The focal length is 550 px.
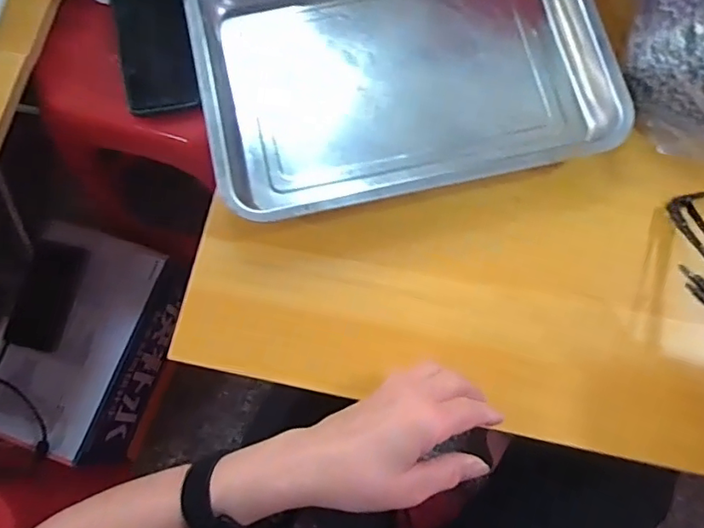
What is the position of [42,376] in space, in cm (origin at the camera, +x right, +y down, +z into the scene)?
(-44.4, 16.3, 77.8)

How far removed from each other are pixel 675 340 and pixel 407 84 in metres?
0.320

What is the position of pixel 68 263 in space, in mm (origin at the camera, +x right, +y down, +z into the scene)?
(-425, 2, 828)

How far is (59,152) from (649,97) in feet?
2.329

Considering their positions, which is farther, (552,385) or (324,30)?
(324,30)

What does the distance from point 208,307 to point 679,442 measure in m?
0.389

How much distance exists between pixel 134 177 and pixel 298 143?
0.464 meters

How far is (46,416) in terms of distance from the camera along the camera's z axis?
2.459 feet

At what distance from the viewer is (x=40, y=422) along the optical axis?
0.743 metres

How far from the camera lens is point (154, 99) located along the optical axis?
0.728 metres

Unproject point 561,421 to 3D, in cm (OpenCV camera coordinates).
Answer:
(16.6, 12.6, 42.8)

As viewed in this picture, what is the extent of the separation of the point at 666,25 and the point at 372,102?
24.6 cm

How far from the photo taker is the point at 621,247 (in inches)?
18.26

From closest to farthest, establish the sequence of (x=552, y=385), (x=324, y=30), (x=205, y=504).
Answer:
(x=205, y=504) → (x=552, y=385) → (x=324, y=30)

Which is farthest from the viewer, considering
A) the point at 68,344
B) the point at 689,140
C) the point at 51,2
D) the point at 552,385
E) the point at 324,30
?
the point at 68,344

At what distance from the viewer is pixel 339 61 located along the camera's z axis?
20.96 inches

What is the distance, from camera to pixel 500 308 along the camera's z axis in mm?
457

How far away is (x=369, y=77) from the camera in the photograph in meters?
0.529

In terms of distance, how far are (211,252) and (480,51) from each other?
0.305 m

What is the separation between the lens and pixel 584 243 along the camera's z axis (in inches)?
18.33

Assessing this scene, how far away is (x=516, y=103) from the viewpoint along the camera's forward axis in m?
0.510

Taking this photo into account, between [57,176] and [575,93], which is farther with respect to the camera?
[57,176]

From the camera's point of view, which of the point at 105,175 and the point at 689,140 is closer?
the point at 689,140
